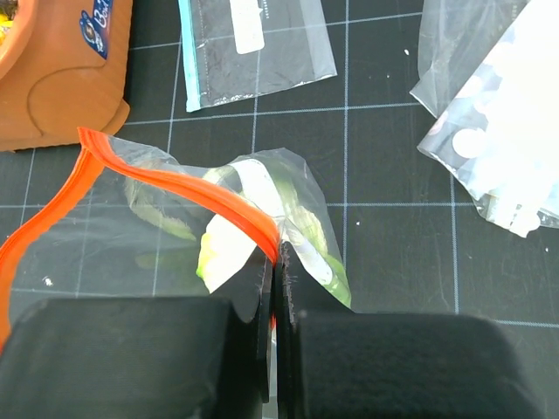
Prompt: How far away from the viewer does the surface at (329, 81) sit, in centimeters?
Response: 38.4

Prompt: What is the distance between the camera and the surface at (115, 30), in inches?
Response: 15.7

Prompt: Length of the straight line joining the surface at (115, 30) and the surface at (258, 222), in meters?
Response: 0.403

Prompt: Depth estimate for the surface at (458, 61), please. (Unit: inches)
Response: 12.6

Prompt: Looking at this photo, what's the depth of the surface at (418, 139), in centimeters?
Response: 35.1

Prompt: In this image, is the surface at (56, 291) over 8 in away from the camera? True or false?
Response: true

